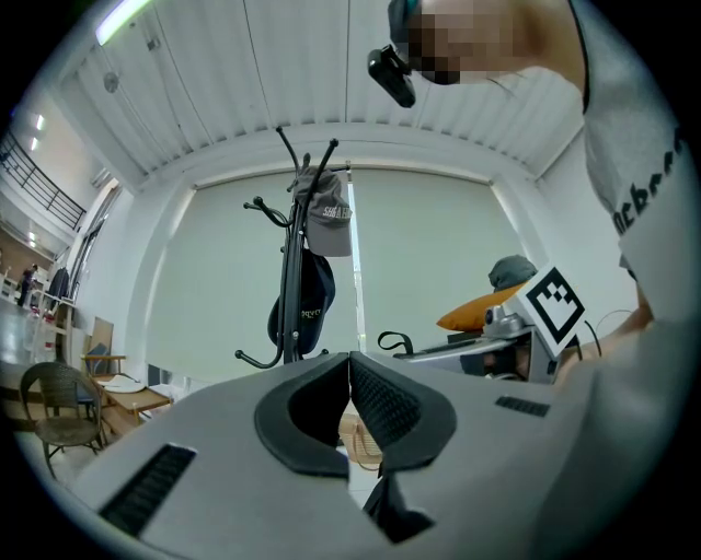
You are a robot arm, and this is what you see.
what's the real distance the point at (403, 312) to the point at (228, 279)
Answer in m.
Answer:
~1.211 m
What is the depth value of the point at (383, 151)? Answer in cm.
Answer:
~134.3 cm
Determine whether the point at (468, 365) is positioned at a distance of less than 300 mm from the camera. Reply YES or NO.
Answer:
YES
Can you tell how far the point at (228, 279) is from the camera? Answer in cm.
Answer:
~101.9 cm
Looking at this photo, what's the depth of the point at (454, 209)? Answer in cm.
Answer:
~131.7 cm
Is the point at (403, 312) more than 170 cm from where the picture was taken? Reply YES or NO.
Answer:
NO
